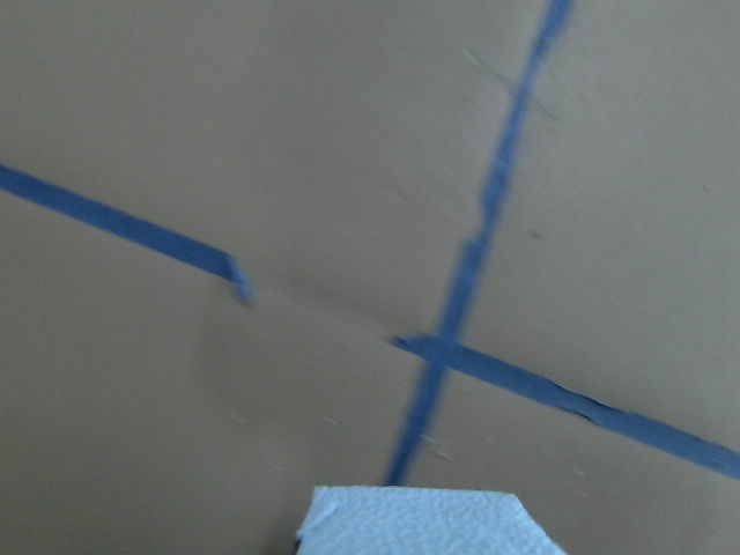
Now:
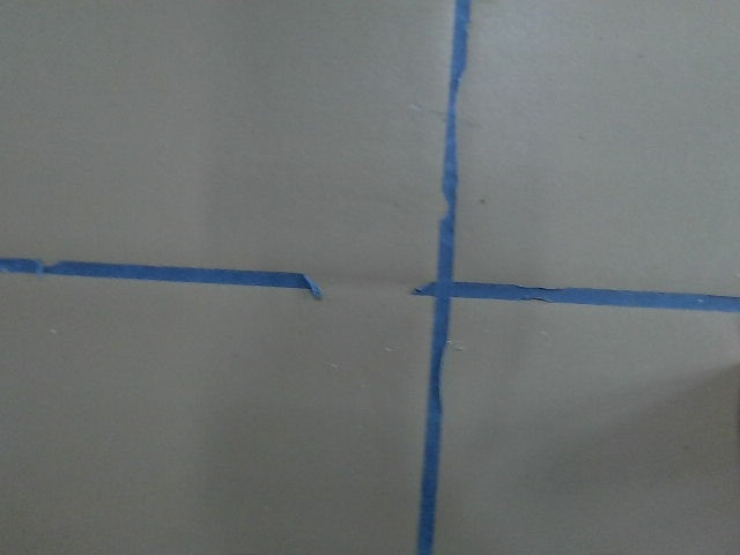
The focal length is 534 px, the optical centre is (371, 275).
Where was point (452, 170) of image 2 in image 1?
[503, 173]
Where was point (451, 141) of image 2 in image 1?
[513, 129]
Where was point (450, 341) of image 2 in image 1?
[427, 437]
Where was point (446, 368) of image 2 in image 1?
[410, 479]
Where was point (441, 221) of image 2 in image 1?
[464, 243]
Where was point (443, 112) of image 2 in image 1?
[512, 84]
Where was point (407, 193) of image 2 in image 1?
[425, 187]
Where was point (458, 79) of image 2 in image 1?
[547, 43]
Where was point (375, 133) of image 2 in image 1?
[402, 83]
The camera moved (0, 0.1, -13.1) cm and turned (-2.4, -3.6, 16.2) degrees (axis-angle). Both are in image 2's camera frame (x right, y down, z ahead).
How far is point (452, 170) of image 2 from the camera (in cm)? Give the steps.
In image 1: (503, 173)
Lens distortion: small
Without the rotation = (503, 173) rotated by (2.4, 3.6, -16.2) degrees = (502, 109)
Parallax in y = 109 - 170 = -61 px
Pixels from centre = 109 - 275 = -166 px
Depth = (focal length * move down - pixels from centre * move ahead) / parallax = (534 * 0.1 - (-166) * (-13.1)) / (-61) = (53.4 - 2174.6) / (-61) = -2121.2 / (-61) = 34.8 cm
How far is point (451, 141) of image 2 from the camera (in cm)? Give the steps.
In image 1: (513, 129)
Lens distortion: small
Without the rotation = (513, 129) rotated by (2.4, 3.6, -16.2) degrees = (500, 62)
Parallax in y = 62 - 141 = -79 px
Pixels from centre = 62 - 275 = -213 px
Depth = (focal length * move down - pixels from centre * move ahead) / parallax = (534 * 0.1 - (-213) * (-13.1)) / (-79) = (53.4 - 2790.3) / (-79) = -2736.9 / (-79) = 34.6 cm
